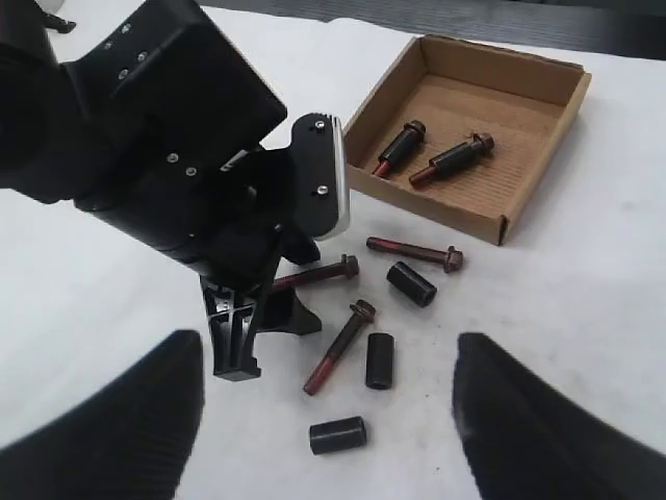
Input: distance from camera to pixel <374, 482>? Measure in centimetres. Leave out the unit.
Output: 31.0
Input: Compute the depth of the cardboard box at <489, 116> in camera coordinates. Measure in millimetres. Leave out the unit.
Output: 443
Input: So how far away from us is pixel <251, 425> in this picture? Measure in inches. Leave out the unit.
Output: 13.5
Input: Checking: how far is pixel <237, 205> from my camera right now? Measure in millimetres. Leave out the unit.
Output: 260
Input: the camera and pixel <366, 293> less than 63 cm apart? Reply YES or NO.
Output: YES.
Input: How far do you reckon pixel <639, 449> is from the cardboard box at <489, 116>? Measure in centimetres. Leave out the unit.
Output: 40.1
